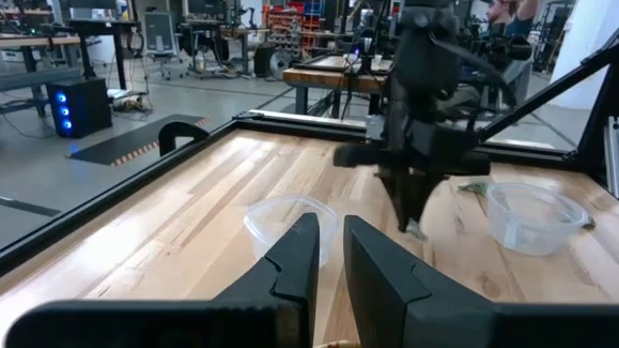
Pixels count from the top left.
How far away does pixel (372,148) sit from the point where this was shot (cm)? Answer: 40.4
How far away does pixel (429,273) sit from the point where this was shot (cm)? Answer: 6.9
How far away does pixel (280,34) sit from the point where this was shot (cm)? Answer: 469.9
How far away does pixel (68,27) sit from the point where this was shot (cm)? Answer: 328.5
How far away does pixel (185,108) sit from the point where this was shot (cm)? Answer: 387.7
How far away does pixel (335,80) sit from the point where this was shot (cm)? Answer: 141.5
